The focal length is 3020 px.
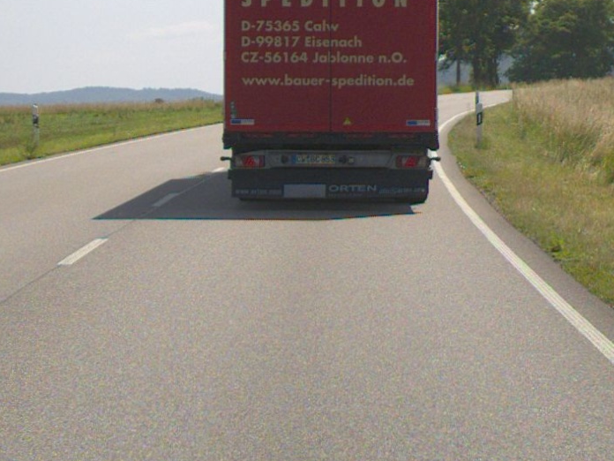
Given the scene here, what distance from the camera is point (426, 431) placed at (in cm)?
1332

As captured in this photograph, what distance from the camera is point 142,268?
24.2 metres

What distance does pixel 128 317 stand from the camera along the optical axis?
63.5 feet

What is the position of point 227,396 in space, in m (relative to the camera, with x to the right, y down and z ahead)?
(-0.39, 0.80, 14.76)

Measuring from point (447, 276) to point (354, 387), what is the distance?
29.3ft

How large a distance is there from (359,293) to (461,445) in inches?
351

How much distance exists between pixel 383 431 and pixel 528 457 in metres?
1.04

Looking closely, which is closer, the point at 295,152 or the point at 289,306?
the point at 289,306

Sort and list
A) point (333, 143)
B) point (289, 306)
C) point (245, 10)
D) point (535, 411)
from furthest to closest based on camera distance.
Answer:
1. point (333, 143)
2. point (245, 10)
3. point (289, 306)
4. point (535, 411)

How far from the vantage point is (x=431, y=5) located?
3499cm

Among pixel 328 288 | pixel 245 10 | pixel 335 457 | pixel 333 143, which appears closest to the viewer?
pixel 335 457

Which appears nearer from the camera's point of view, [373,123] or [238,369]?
[238,369]

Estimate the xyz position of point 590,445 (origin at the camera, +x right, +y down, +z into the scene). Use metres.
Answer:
(1.20, 0.90, 12.82)

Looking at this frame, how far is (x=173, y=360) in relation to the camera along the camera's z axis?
1662cm

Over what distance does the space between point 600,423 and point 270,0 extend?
21359mm

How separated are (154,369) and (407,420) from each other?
2463 mm

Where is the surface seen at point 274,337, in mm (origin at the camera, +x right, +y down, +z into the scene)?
(-191, 633, 17962)

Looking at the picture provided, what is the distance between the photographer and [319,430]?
43.8 feet

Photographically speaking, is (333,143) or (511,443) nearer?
(511,443)

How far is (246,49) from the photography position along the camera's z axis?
114ft

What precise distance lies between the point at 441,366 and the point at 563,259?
10.0 meters

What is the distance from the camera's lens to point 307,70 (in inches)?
1378

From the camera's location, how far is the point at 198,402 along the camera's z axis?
1443cm
